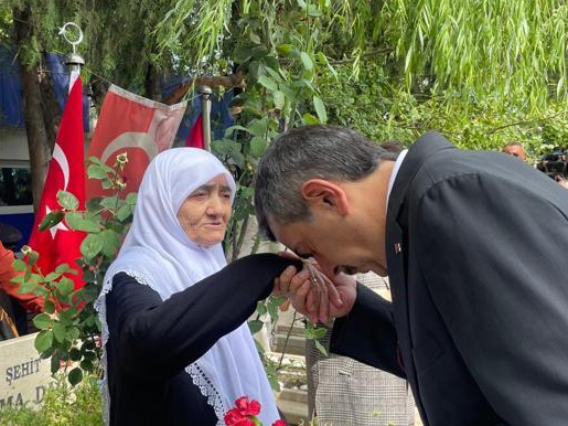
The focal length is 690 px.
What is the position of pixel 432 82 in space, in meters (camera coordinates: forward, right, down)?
(6.54, 1.41, -1.24)

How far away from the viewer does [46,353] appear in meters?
2.26

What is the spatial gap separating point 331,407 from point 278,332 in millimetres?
1533

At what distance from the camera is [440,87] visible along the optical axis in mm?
5268

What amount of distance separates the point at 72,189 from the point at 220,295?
6.29 ft

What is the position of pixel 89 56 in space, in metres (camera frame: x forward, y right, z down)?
(5.96, -1.68, -1.35)

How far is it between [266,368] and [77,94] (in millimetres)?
1448

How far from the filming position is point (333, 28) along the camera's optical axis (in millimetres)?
5625

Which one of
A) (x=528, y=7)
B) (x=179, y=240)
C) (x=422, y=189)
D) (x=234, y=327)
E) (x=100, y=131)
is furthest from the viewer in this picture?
(x=528, y=7)

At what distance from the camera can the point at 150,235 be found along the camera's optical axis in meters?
1.92

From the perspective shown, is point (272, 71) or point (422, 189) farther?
point (272, 71)

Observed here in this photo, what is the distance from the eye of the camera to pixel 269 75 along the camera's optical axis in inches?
92.4

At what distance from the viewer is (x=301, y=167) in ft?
3.76

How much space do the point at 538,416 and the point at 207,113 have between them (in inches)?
80.8

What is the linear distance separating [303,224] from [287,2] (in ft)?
5.88

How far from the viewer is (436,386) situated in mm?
968

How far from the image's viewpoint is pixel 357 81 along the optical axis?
554 centimetres

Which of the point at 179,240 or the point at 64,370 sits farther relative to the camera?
the point at 64,370

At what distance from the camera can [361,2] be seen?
16.2ft

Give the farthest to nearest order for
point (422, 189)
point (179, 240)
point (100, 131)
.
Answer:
point (100, 131), point (179, 240), point (422, 189)

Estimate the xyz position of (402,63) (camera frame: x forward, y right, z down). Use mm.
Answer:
(5813, 995, -1260)

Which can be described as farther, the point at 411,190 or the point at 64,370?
the point at 64,370

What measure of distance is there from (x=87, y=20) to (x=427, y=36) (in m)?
2.82
